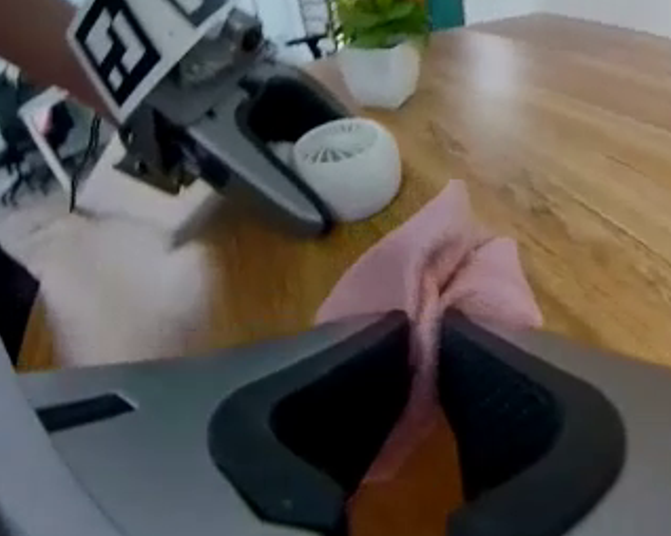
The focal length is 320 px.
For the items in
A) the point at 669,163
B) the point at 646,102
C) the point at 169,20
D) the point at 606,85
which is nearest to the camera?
the point at 169,20

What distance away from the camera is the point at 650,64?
0.241m

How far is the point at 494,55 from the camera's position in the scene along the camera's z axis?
0.357 metres

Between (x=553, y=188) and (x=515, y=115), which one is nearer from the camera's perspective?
(x=553, y=188)

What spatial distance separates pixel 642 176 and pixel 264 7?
4.705 m

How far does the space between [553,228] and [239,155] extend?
0.601 ft

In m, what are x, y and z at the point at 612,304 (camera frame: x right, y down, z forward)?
(0.127, 0.028, 0.121)

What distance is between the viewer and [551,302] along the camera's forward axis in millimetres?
134

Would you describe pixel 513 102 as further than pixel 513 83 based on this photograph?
No

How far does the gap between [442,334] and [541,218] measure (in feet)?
0.378

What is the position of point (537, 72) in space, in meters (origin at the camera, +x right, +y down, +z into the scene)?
(0.248, -0.236, 0.291)

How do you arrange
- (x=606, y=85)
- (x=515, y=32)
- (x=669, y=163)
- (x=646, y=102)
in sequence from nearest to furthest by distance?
(x=669, y=163)
(x=646, y=102)
(x=606, y=85)
(x=515, y=32)

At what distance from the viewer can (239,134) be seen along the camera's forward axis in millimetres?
173

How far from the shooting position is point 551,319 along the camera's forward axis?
0.425 feet

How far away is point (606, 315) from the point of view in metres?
0.120

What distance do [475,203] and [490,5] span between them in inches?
39.09

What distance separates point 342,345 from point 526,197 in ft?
0.520

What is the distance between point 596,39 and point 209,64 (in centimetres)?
63.4

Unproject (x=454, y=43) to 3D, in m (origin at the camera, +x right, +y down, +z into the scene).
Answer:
(0.197, -0.394, 0.440)

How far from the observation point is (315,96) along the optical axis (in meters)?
0.220

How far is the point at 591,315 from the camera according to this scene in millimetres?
123

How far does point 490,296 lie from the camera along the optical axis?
4.42 inches

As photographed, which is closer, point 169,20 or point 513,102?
point 169,20
